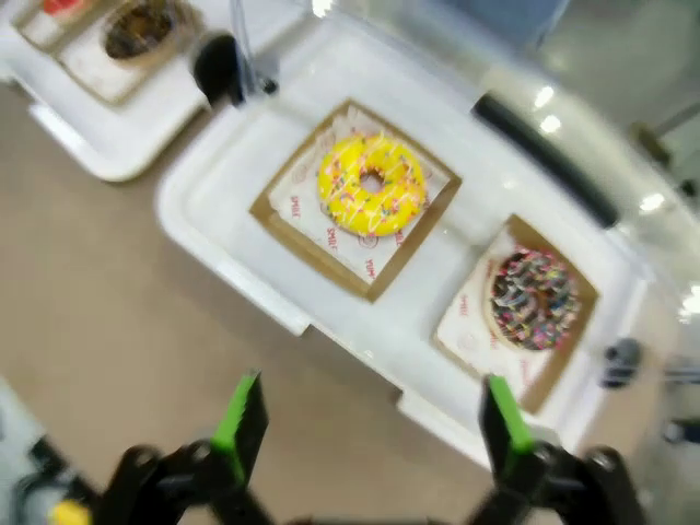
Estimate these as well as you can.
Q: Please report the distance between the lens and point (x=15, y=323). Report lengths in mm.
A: 304 mm
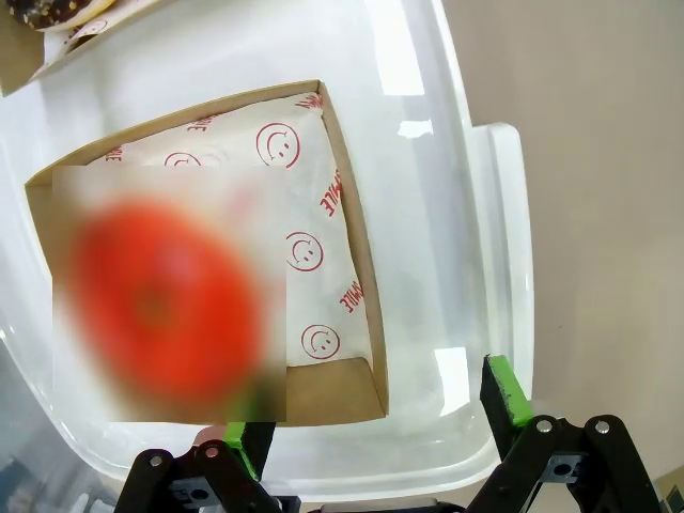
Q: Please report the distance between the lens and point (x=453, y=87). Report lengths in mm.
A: 119 mm
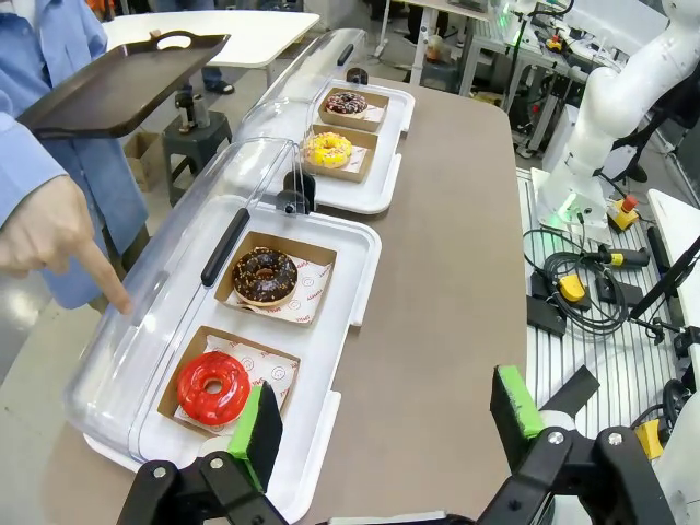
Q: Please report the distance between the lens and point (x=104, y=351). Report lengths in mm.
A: 316 mm
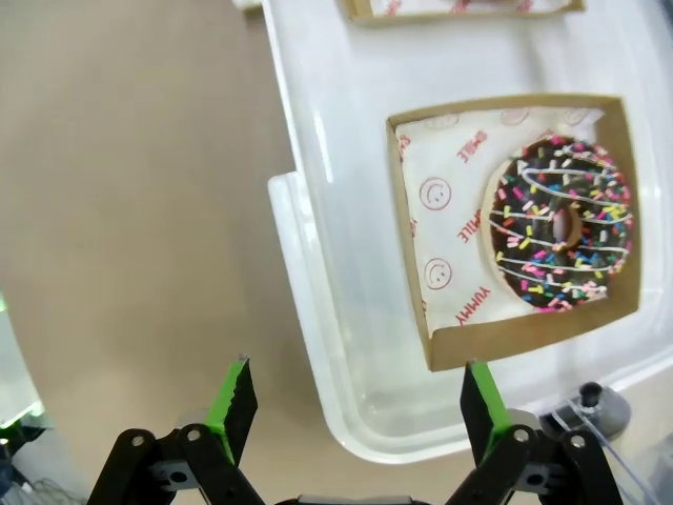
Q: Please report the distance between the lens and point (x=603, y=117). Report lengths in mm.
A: 174 mm
